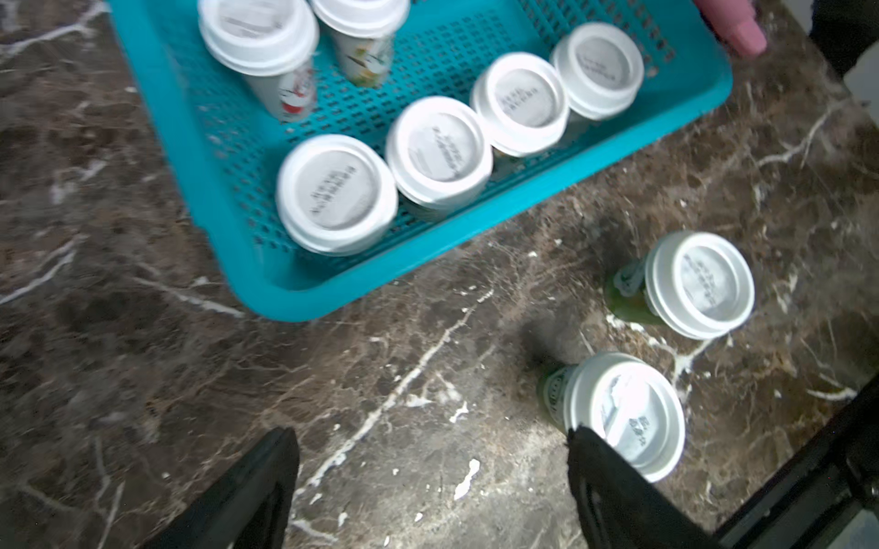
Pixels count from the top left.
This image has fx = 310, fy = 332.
Q1. Are the gripper's fingertips right or left of the turquoise basket at x=227, y=143 from this viewpoint?
A1. right

Q2. Right or left — which way should the gripper go to line up with the yogurt cup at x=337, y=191?
A2. left

